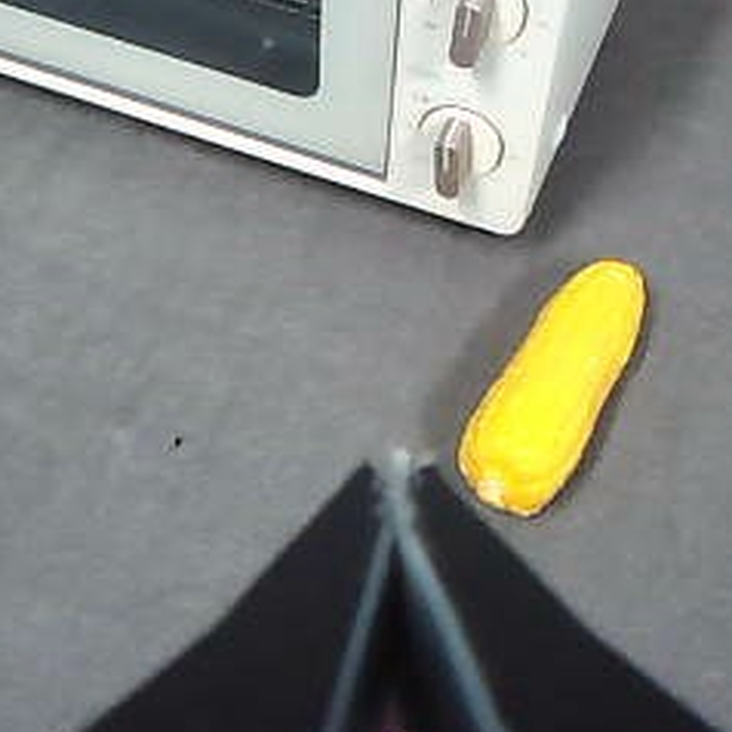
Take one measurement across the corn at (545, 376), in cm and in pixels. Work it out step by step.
True size ≈ 4.0 cm
Endpoints: (510, 359), (601, 405)
Apparent size = √((601 − 510)² + (405 − 359)²) = 102 px
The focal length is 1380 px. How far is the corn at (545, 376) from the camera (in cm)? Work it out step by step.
Depth = focal length × true size ÷ apparent size = 1380 × 4.0 ÷ 102 = 54.1 cm
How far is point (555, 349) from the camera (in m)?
0.562
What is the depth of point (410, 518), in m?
0.116
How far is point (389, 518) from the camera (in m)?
0.115
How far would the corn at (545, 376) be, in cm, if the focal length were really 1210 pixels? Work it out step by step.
Depth = focal length × true size ÷ apparent size = 1210 × 4.0 ÷ 102 = 47.5 cm
